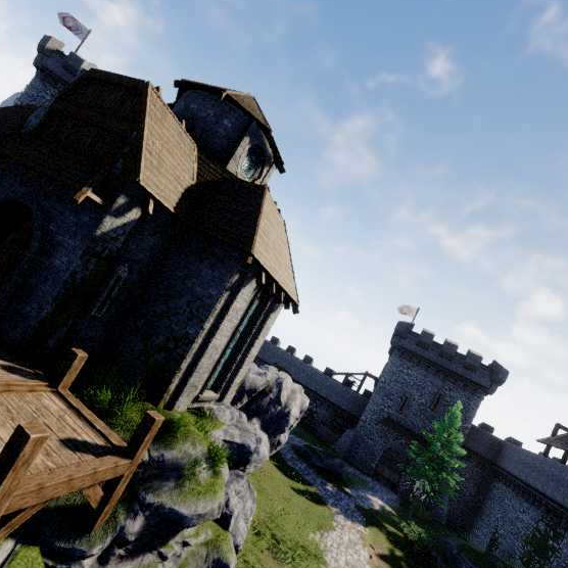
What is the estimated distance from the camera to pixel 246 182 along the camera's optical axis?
13.7 m

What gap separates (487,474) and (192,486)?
39506 mm

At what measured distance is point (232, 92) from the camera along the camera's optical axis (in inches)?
565

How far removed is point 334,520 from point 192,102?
2448cm

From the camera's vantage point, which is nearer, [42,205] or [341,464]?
[42,205]

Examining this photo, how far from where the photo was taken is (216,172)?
44.3 feet

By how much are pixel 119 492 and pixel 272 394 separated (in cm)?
1039

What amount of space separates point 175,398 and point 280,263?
22.5ft

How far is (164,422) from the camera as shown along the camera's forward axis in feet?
30.6

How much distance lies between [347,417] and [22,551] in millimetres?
39769

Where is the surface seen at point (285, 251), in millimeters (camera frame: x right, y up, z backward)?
(47, 1522, -15575)

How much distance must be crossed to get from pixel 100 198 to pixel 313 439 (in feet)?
113

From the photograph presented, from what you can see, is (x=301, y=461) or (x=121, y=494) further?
(x=301, y=461)

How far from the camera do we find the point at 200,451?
9.32 metres

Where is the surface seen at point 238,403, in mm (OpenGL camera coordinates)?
(-2221, -5764, -15667)

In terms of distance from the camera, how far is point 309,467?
26185 millimetres

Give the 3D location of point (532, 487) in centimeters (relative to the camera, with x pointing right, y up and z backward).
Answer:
(1990, -1637, -2707)

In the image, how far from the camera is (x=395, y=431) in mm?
36319

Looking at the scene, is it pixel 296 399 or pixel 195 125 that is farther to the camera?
pixel 296 399

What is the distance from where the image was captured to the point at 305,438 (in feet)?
113

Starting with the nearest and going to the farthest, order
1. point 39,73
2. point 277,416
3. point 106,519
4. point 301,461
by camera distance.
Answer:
point 106,519, point 277,416, point 301,461, point 39,73

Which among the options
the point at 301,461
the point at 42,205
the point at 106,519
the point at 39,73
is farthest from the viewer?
the point at 39,73

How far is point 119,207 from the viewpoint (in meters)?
9.32
